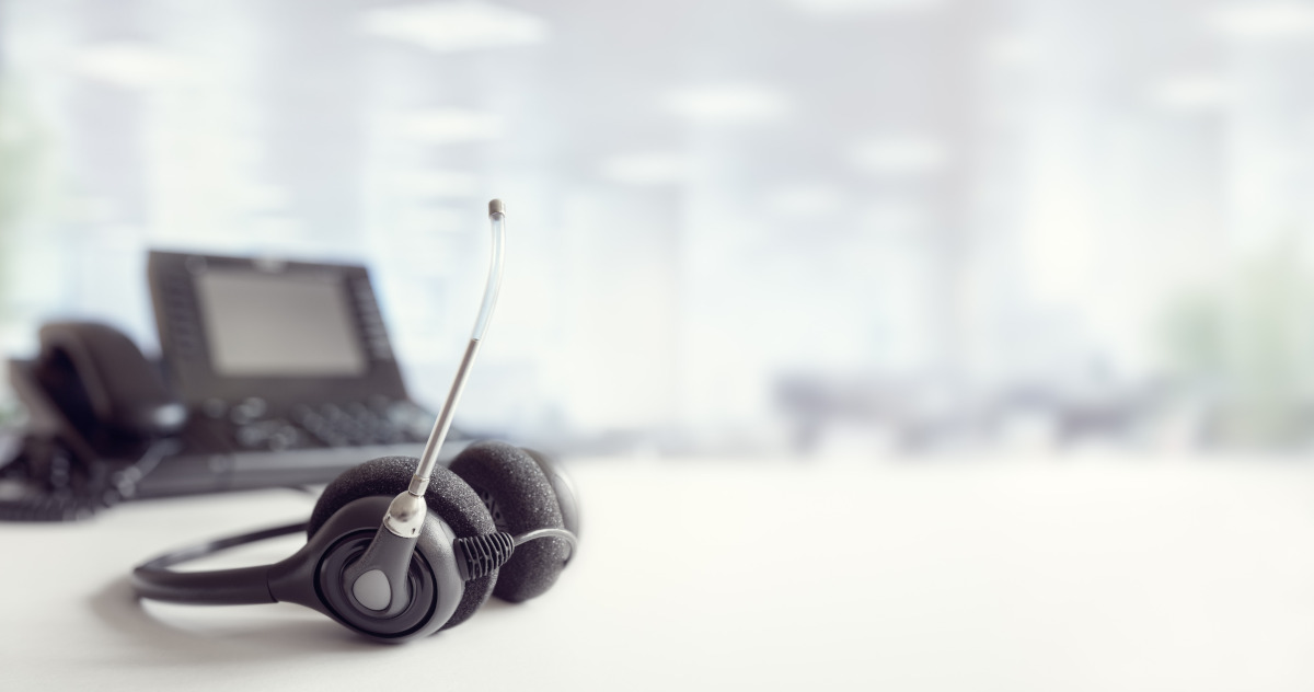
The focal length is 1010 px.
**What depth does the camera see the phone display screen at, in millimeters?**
Approximately 694 mm

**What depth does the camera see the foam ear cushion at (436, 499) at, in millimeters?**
Approximately 301 mm

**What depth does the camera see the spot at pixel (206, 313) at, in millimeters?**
Approximately 660 mm

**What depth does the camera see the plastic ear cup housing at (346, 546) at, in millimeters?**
Approximately 295 mm

